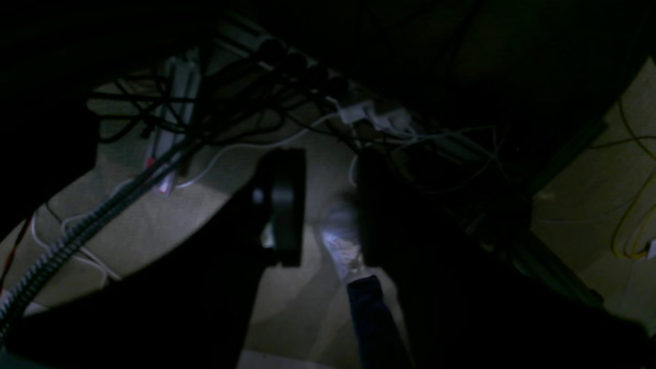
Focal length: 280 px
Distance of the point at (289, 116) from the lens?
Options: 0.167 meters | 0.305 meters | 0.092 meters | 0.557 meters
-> 0.557 meters
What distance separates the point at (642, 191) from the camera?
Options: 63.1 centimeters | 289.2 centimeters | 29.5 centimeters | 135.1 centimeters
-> 63.1 centimeters
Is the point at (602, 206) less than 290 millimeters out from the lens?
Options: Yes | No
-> No
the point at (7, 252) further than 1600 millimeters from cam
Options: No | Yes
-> No
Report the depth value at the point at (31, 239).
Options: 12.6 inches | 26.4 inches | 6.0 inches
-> 26.4 inches
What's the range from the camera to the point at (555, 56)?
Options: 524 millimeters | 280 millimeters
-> 524 millimeters
